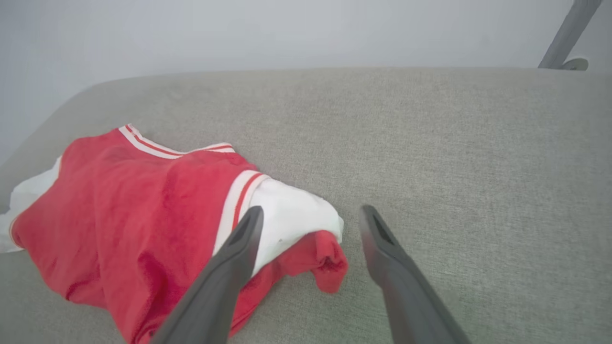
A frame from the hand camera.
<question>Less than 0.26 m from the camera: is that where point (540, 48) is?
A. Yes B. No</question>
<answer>B</answer>
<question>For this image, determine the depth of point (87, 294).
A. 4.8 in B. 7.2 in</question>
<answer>B</answer>
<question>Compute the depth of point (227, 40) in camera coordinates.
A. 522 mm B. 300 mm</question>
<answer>A</answer>
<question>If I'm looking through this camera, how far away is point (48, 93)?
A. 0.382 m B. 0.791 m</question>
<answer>B</answer>
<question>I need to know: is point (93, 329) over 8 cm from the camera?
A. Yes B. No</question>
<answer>A</answer>
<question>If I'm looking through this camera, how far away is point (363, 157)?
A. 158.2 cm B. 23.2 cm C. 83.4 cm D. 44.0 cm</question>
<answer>B</answer>
